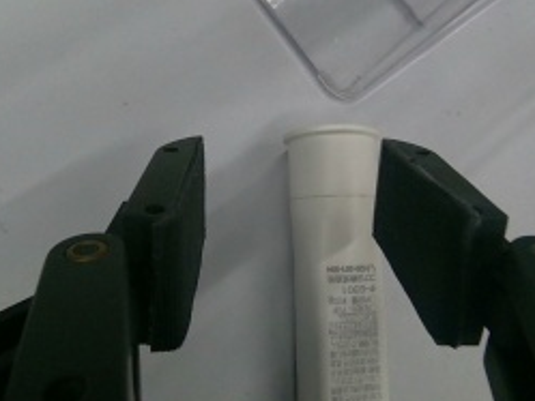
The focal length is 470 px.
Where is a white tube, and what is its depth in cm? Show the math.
Pixel: (334, 151)
Endpoints: (296, 279), (382, 275)
Size in the image = √((382 - 296)² + (279 - 275)²) = 86 px
Actual size ≈ 2.4 cm
Depth = focal length · actual size / size in the image = 470 · 2.4 / 86 = 13.1 cm
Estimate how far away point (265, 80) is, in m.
0.146
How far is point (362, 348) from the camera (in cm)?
12.8
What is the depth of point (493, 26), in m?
0.165
